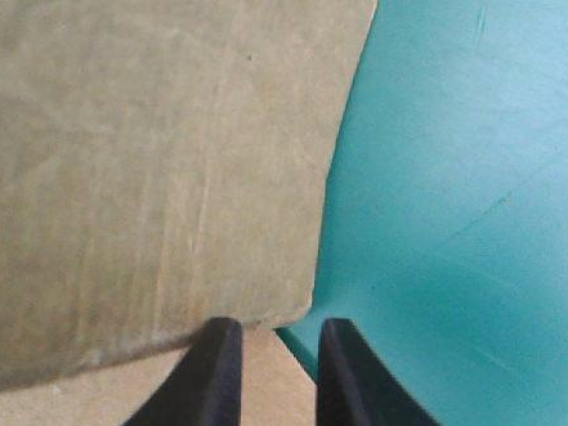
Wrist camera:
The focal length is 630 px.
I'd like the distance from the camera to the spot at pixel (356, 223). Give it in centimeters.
20.3 centimeters
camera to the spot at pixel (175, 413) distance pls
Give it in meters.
0.084 meters
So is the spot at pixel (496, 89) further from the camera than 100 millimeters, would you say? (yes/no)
yes
